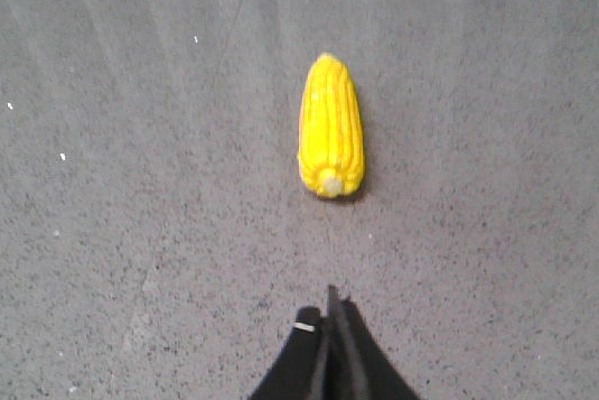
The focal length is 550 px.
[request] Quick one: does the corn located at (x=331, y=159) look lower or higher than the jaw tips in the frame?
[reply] higher
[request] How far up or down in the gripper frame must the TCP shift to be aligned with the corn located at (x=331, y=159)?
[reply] down: 4 centimetres
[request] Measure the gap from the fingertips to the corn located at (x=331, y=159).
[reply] 29 centimetres
